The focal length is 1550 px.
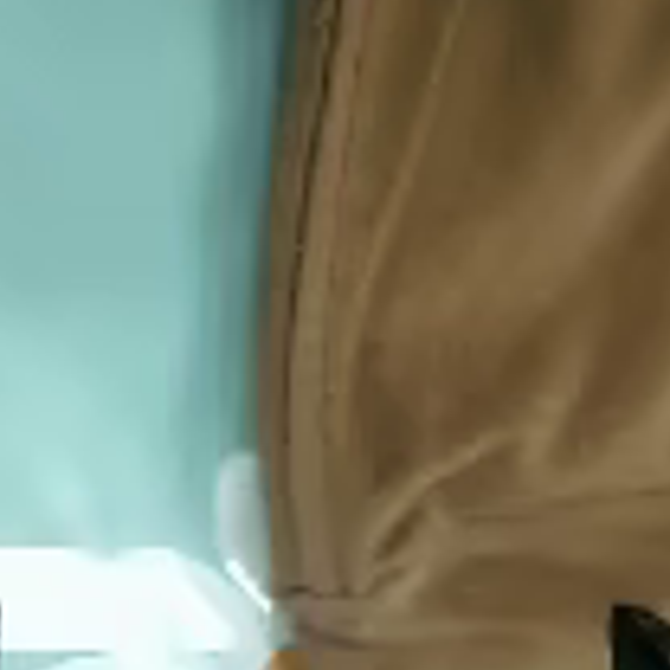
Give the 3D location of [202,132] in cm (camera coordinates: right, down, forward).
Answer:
(-1.7, -2.6, 19.9)

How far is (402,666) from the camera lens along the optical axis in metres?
0.269

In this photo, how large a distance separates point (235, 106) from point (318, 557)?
0.078 meters

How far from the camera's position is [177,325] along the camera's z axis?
0.211 metres

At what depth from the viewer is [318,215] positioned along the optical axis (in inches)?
8.57

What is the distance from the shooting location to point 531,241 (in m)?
0.241

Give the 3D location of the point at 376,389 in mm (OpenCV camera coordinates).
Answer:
(6, 8, 238)

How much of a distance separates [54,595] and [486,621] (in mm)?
85

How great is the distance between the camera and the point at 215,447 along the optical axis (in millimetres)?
224

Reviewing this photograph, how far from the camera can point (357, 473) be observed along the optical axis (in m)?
0.241

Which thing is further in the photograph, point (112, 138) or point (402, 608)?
point (402, 608)

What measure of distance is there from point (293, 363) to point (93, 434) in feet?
0.107

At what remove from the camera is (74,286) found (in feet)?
0.651

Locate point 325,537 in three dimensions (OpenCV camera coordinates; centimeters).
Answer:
(-0.2, 3.2, 24.3)

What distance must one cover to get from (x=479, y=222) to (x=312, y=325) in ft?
0.099

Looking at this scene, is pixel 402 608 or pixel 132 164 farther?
pixel 402 608

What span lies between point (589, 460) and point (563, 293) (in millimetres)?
35

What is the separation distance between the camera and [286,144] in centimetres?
20.9

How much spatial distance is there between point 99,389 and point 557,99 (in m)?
0.080

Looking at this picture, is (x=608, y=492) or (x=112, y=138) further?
(x=608, y=492)

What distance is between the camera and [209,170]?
0.665 ft
